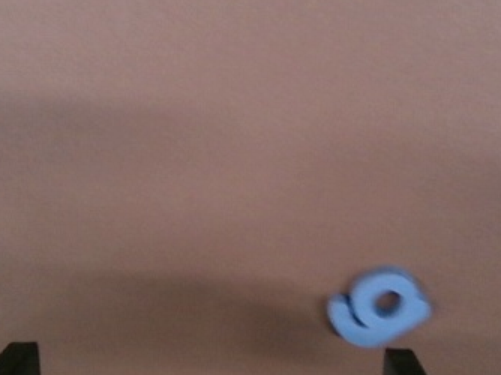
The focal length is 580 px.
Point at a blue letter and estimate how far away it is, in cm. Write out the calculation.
Position in the image: (378, 309)
Endpoints: (337, 333), (417, 283)
Size in the image = √((417 - 337)² + (333 - 283)²) = 94 px
Physical size ≈ 3.5 cm
Distance from the camera = focal length · physical size / size in the image = 580 · 3.5 / 94 = 21.6 cm
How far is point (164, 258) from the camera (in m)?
0.225
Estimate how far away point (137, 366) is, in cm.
23.5
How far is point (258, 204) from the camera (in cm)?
21.7
